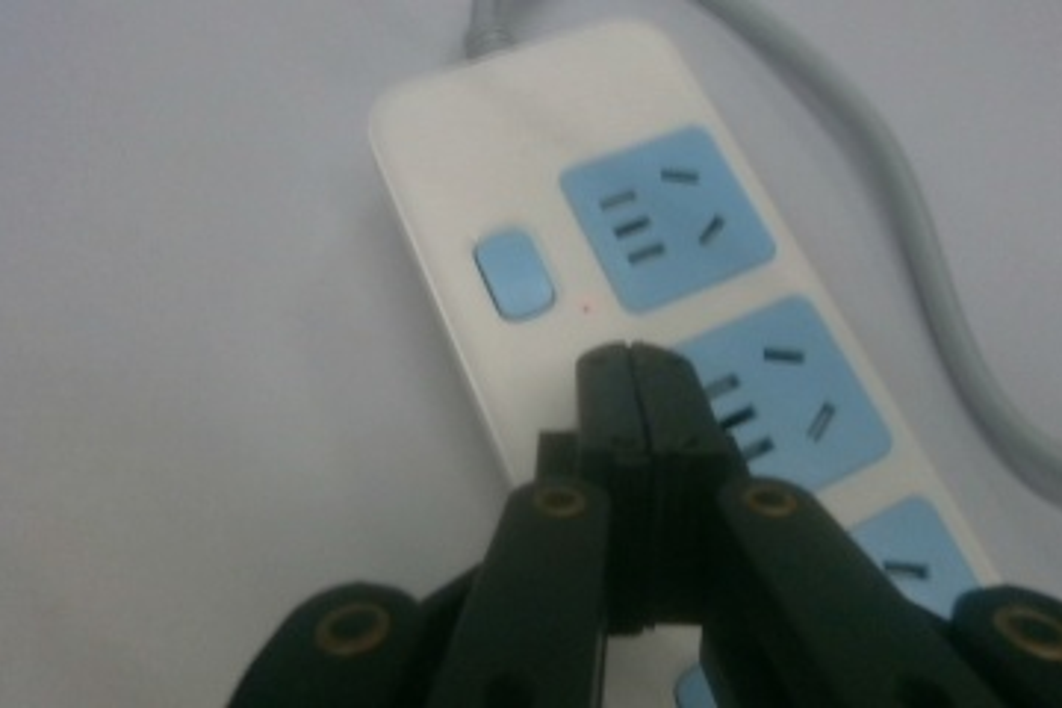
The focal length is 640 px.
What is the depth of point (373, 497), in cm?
13.5
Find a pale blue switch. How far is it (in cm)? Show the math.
Location: (514, 272)
Endpoints: (487, 288), (542, 260)
Span in pixels = sqrt((542 - 487)^2 + (288 - 260)^2) = 62 px
Physical span ≈ 1.2 cm
Depth = focal length * physical span / span in pixels = 640 * 1.2 / 62 = 12.4 cm
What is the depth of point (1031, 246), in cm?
16.7
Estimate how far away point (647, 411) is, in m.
0.082
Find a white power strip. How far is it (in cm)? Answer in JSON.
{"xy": [538, 222], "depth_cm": 12.5}
